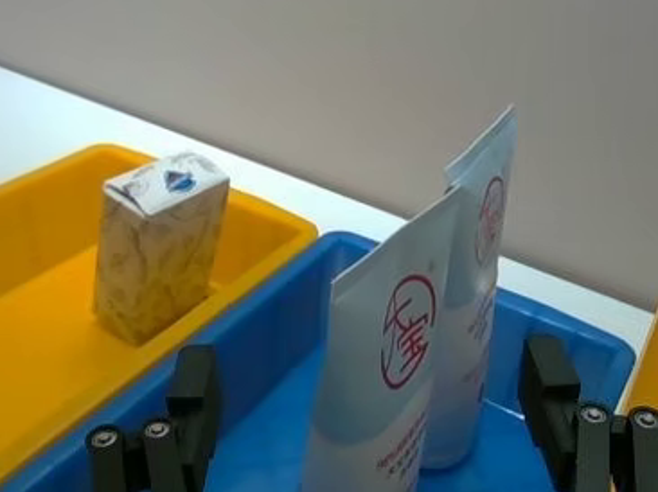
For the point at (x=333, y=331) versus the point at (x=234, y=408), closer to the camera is the point at (x=333, y=331).
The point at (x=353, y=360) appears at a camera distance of 197 mm.
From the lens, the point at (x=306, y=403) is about 372 mm away.
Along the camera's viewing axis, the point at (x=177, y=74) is 609 mm out.
